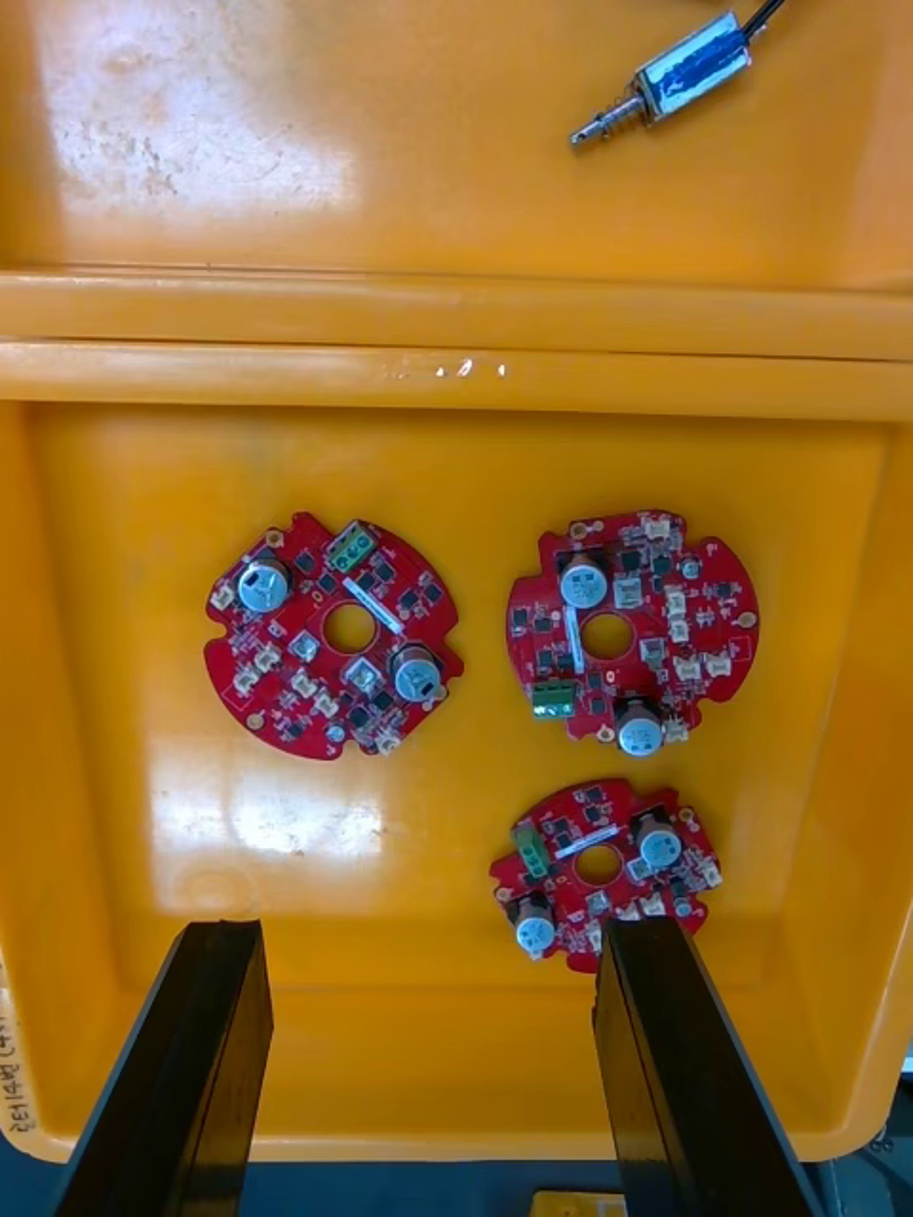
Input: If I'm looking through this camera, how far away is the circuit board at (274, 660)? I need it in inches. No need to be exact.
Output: 11
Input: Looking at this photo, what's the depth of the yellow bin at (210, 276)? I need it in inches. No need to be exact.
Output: 7
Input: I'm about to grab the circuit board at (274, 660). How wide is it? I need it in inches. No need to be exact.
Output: 4
